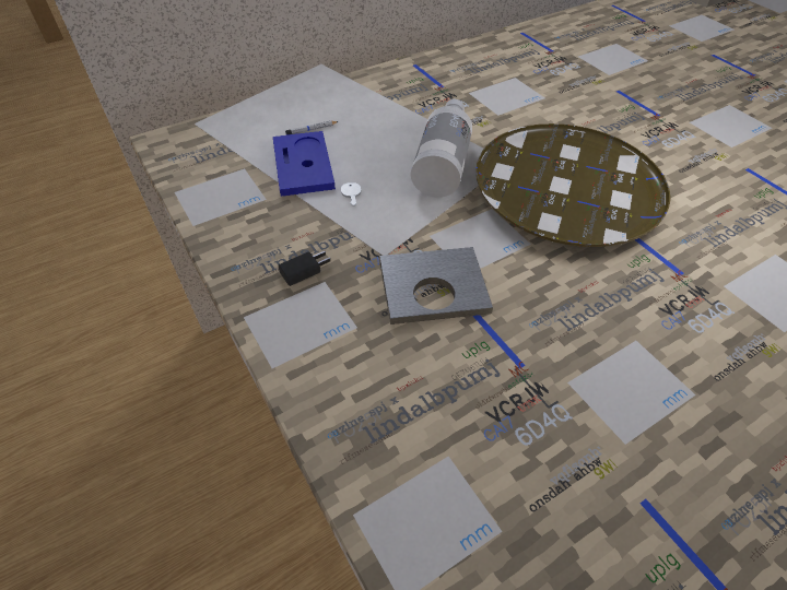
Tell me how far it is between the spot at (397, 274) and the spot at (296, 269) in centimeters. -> 11.9
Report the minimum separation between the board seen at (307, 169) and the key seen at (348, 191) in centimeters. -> 0.8
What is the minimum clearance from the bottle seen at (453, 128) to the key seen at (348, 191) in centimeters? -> 7.2
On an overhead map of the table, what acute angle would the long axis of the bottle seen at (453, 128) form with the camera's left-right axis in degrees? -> 77
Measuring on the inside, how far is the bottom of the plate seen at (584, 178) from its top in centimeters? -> 1.5
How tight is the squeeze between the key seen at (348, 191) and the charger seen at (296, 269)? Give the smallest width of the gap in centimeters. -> 9.8
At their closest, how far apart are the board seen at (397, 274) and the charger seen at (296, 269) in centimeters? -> 6.0
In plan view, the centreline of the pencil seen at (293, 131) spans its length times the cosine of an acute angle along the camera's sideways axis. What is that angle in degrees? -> 22
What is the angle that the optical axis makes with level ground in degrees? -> 50
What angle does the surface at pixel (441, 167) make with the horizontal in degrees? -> 90
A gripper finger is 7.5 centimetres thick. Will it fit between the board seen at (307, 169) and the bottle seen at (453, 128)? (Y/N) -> Y
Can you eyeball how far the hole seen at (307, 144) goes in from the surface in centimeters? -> 0.3
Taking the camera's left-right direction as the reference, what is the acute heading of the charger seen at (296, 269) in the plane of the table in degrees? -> 33
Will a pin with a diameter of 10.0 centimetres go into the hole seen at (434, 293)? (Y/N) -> N
